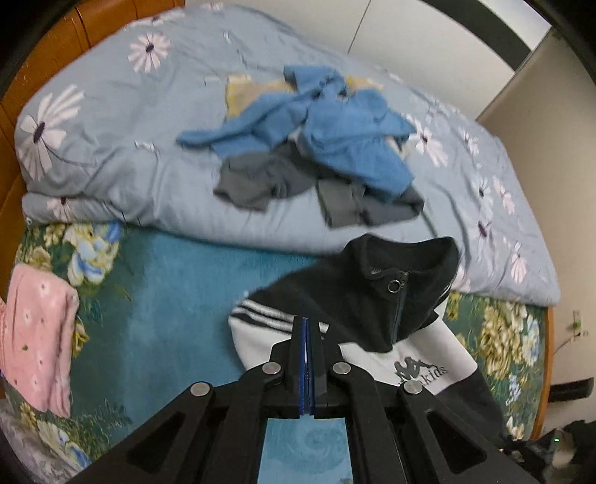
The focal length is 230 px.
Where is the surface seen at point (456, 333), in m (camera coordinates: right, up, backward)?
(0.381, -0.177, -0.451)

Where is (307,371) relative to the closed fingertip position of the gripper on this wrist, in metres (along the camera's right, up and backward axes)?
(0.002, -0.008, 0.049)

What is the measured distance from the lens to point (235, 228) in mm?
367

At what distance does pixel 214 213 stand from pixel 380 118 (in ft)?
1.420

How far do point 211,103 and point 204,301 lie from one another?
500 millimetres

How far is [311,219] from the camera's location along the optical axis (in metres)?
0.403

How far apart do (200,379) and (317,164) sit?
43.4 centimetres

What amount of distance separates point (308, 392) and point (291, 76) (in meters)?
0.740

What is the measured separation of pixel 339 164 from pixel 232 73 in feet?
1.664

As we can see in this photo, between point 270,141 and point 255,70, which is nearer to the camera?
point 270,141

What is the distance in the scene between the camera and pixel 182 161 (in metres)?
0.378

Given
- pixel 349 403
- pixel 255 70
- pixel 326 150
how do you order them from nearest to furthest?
pixel 349 403
pixel 326 150
pixel 255 70

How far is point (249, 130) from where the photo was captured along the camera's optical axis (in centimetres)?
41.5

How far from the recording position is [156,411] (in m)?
0.274

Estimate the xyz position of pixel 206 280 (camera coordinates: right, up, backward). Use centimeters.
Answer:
(-16.5, -3.4, -37.7)

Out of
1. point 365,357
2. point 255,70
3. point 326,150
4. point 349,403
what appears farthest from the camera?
point 255,70

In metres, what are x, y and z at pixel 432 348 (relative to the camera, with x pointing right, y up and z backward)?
(0.216, -0.143, -0.313)

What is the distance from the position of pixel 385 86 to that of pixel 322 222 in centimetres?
88.1

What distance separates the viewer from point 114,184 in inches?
11.49

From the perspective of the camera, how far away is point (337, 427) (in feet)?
1.025

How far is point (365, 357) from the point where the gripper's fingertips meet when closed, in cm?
21.7

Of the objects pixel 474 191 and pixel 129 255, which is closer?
pixel 129 255

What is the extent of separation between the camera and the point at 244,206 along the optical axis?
1.190 feet

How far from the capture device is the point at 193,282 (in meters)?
0.371

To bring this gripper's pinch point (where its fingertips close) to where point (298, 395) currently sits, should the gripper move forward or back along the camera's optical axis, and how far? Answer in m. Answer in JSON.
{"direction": "back", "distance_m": 0.062}

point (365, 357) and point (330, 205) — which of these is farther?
point (330, 205)

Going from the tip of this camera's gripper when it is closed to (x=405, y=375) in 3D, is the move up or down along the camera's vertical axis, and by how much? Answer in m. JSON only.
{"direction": "down", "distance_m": 0.147}
